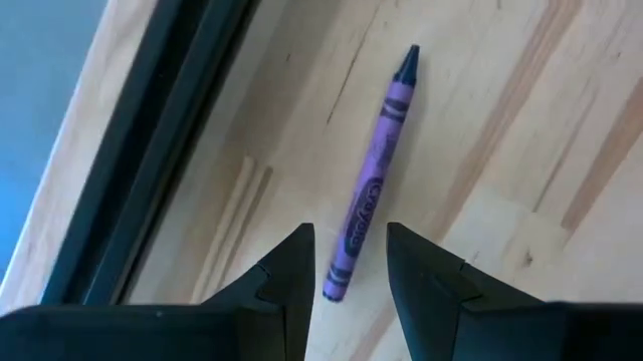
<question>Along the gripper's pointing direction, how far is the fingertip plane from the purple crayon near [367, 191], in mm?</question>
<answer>9 millimetres</answer>
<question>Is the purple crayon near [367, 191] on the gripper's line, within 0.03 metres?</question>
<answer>yes</answer>
